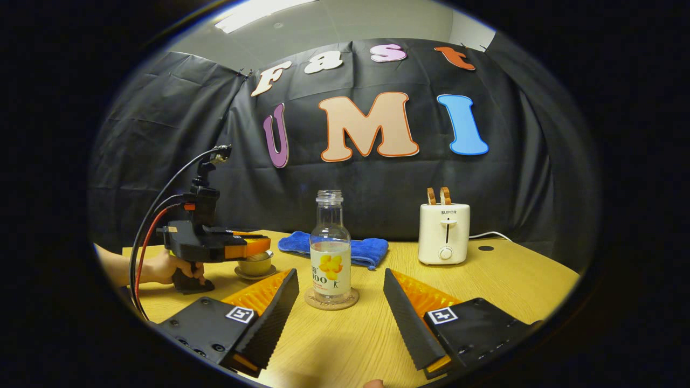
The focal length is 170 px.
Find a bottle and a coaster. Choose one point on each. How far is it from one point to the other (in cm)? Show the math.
Bottle: at (329, 238), depth ≈ 24.7 cm
Coaster: at (310, 298), depth ≈ 26.4 cm
Gap in the image plane ≈ 14.7 cm
Depth gap = 26.4 − 24.7 = 1.7 cm
Total distance = √(gap in the image plane² + depth gap²) = √(14.7² + 1.7²) = 14.8 cm
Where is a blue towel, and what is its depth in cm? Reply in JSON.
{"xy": [370, 249], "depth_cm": 47.4}
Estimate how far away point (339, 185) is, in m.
0.711
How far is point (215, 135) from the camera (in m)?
0.845
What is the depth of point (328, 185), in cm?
72.9
